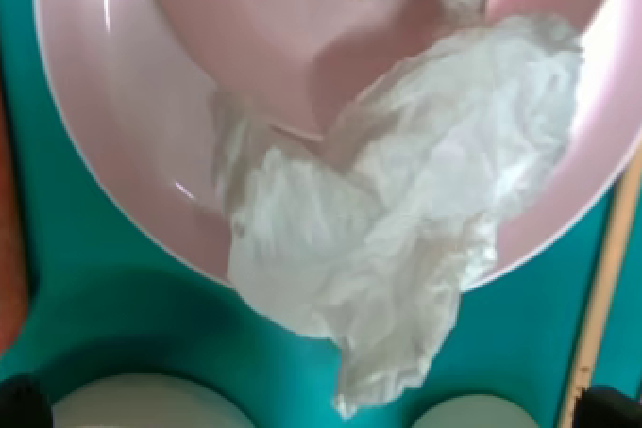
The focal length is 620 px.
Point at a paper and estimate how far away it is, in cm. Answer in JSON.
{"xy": [369, 217], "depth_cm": 14.1}
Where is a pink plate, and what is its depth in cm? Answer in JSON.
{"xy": [133, 89], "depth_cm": 19.6}
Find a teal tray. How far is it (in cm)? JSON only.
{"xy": [129, 313], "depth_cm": 23.6}
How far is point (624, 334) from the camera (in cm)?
23.9
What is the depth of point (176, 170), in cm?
20.8
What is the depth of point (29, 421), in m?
0.089
